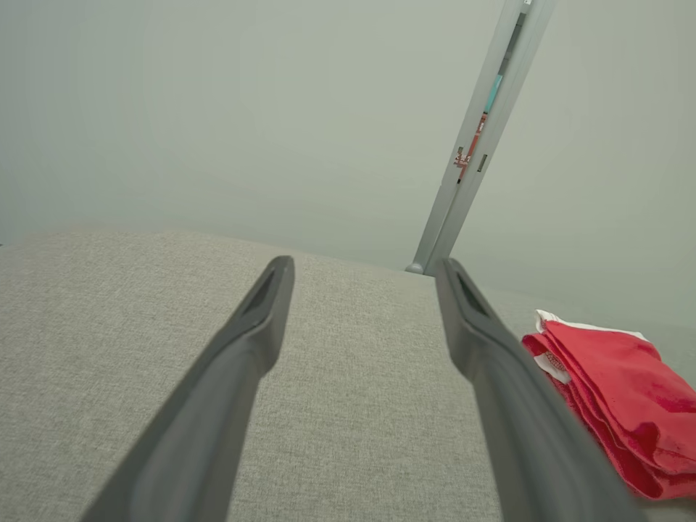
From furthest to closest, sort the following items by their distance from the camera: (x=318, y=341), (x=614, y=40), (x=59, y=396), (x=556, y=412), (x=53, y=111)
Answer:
(x=53, y=111) → (x=614, y=40) → (x=318, y=341) → (x=59, y=396) → (x=556, y=412)

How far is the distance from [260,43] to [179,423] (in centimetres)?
66.9

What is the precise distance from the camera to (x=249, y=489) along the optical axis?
0.193 meters

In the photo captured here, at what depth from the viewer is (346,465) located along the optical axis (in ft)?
0.708

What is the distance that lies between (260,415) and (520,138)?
2.177 feet

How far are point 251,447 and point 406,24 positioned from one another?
640mm

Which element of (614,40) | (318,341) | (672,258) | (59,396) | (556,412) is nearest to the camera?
(556,412)

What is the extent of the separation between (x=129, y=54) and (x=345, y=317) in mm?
616

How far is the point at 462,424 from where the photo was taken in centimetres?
25.9

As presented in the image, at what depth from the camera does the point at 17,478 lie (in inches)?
6.76

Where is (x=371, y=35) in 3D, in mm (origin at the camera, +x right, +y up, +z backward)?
(40, 381, -578)

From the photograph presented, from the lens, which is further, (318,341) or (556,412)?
(318,341)

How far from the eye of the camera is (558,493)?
2.03 inches

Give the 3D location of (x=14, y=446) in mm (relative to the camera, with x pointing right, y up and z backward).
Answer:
(-180, -101, -184)

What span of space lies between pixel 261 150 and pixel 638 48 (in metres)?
0.699

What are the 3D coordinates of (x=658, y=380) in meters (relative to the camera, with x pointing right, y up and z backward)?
(0.251, -0.097, -0.278)

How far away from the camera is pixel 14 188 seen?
70.4 cm

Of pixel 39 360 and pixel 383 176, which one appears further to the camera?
pixel 383 176

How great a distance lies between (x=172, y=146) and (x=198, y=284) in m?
0.455

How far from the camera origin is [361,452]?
8.84 inches

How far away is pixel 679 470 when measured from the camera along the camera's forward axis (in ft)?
0.685

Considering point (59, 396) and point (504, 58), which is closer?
point (59, 396)

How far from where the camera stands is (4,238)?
75.9 cm
